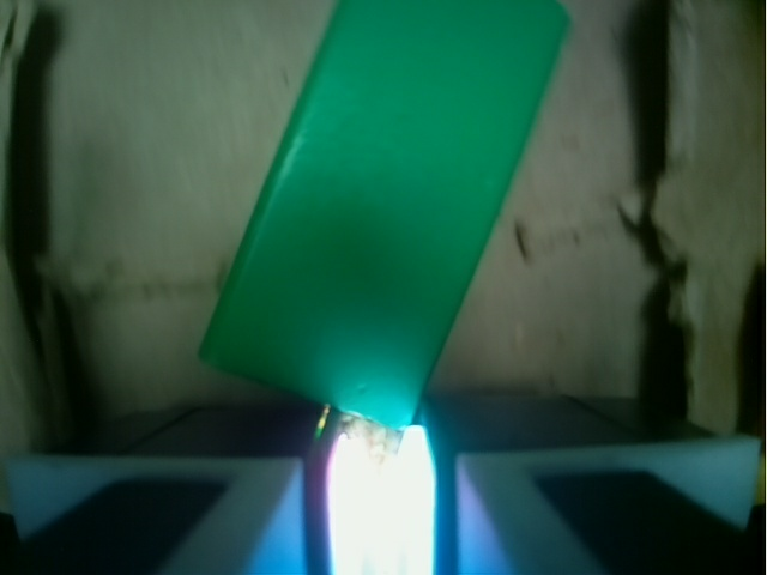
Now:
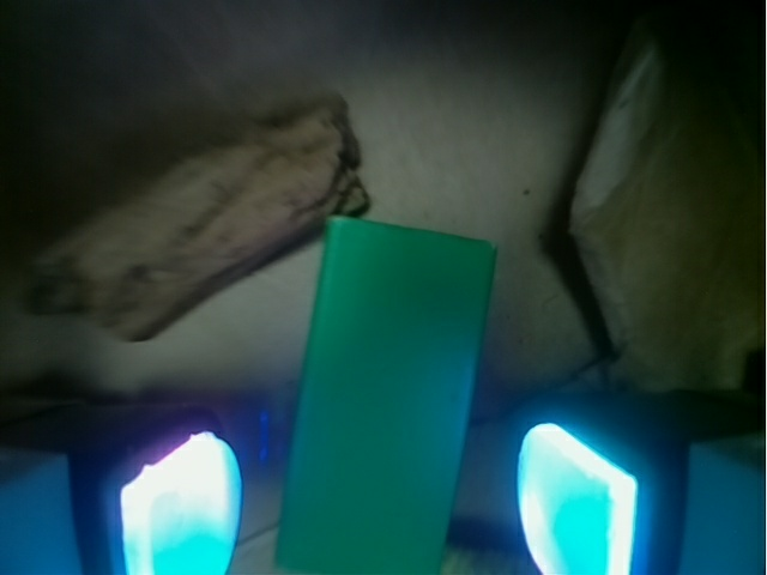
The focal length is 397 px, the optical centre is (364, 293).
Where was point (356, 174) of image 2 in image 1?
out of view
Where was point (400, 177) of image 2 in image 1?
out of view
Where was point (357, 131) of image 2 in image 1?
out of view
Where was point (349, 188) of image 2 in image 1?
out of view
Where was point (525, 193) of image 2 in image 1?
out of view
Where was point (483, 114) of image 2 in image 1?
out of view
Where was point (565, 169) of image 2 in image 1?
out of view
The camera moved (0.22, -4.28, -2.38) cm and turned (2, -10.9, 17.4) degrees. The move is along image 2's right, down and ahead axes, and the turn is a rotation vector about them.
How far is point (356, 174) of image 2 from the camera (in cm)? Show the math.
Same point in image 1: out of view, so can't triangulate
Depth ~ 7.6 cm
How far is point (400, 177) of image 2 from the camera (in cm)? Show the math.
Same point in image 1: out of view, so can't triangulate
Depth ~ 7.7 cm
